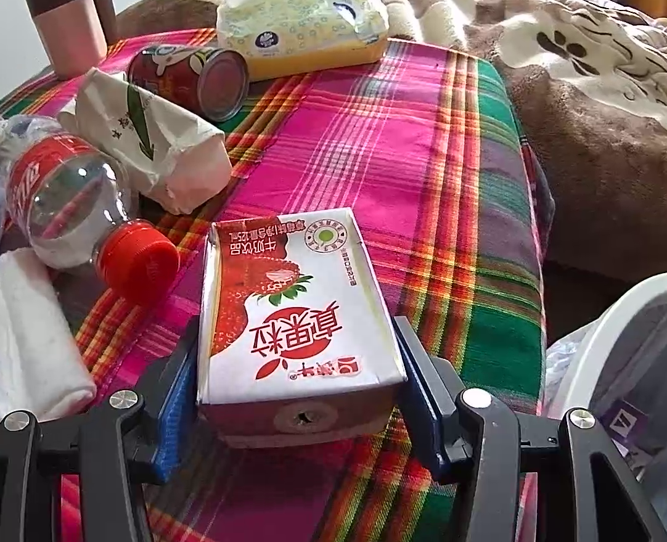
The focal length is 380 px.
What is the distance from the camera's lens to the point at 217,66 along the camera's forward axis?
0.207 m

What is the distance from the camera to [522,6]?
51.0 cm

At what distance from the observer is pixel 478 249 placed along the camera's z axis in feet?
0.544

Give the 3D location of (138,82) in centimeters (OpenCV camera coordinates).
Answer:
(-13.8, -13.3, 22.0)

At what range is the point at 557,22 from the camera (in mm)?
486

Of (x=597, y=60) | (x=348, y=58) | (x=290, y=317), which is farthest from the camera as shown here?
(x=597, y=60)

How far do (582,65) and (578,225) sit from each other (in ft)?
1.086

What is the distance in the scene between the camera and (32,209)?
0.120m

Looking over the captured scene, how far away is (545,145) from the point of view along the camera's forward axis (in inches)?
14.55

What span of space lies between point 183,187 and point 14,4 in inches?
51.65

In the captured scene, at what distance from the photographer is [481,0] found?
0.562 meters

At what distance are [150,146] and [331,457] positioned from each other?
15.4cm

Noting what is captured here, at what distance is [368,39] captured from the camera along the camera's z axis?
25.4 centimetres

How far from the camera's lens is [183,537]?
0.097m

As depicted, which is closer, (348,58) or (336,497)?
(336,497)

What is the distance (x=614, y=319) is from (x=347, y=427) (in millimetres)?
130

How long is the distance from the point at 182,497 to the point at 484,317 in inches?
5.18

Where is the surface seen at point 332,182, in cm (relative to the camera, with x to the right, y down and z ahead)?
(0.0, -4.6, 19.4)

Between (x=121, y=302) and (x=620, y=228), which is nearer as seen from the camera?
(x=121, y=302)

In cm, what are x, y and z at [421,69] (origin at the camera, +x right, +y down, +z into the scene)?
(7.8, -16.4, 27.8)

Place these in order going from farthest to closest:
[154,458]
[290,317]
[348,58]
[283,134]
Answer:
1. [348,58]
2. [283,134]
3. [290,317]
4. [154,458]

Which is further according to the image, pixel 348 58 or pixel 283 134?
pixel 348 58

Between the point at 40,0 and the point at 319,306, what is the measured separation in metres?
0.450
